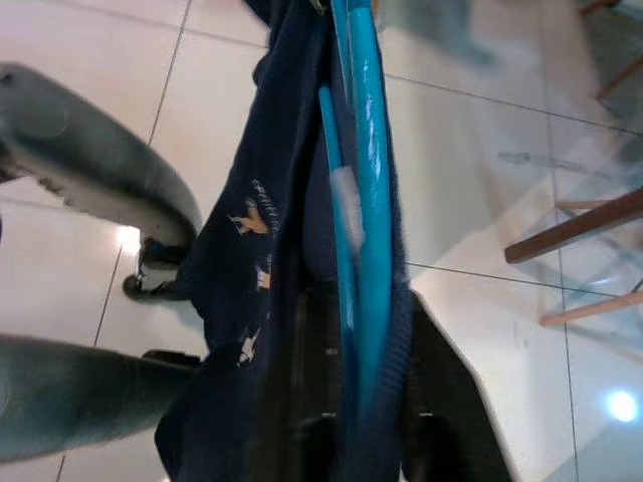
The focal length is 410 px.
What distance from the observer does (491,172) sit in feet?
3.652

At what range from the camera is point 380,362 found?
6.5 cm

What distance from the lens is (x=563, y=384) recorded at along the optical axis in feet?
3.056

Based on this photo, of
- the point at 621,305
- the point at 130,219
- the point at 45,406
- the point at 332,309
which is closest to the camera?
the point at 332,309

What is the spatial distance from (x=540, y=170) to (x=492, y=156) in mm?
143

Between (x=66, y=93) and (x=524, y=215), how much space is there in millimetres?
1058

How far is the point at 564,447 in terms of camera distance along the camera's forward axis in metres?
0.887

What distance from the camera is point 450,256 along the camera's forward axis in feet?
3.289

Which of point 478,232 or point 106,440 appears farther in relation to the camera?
point 478,232

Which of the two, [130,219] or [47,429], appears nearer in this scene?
[47,429]

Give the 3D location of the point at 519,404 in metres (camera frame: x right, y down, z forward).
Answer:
(0.441, 0.380, 0.904)

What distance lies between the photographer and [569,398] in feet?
3.028

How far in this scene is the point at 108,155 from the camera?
1.210 ft

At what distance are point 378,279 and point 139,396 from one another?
418 mm

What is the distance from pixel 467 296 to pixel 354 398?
0.974m

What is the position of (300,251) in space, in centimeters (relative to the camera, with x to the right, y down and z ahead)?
(-0.7, 0.5, 12.6)

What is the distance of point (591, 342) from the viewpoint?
97.2cm

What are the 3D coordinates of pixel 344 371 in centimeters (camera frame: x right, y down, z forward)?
(0.4, 2.3, 6.9)

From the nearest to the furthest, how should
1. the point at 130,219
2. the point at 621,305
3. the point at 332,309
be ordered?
1. the point at 332,309
2. the point at 130,219
3. the point at 621,305

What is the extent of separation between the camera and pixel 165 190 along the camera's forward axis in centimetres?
44.0

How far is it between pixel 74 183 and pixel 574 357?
106.7cm

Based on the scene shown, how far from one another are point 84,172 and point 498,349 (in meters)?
0.910

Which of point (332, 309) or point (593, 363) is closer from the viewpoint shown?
point (332, 309)
